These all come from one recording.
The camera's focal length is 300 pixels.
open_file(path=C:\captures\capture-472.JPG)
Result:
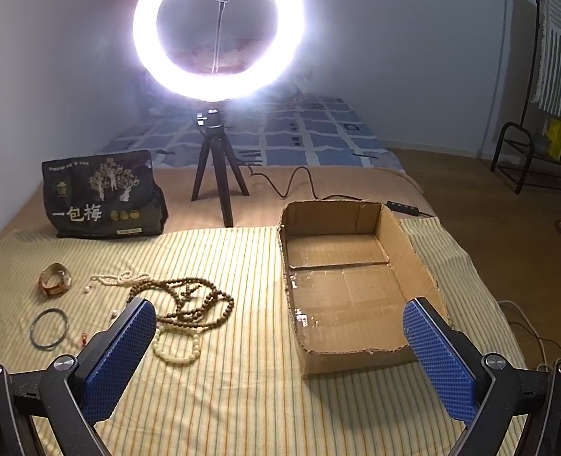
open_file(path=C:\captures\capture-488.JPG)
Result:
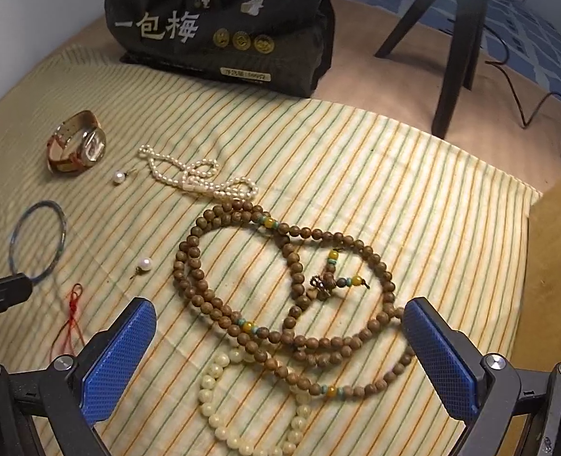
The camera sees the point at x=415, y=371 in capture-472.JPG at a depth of 11.3 inches.
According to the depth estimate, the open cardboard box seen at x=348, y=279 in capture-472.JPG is 16.0 inches from the camera.
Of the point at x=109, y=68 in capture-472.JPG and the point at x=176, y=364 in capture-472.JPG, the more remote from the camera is the point at x=109, y=68 in capture-472.JPG.
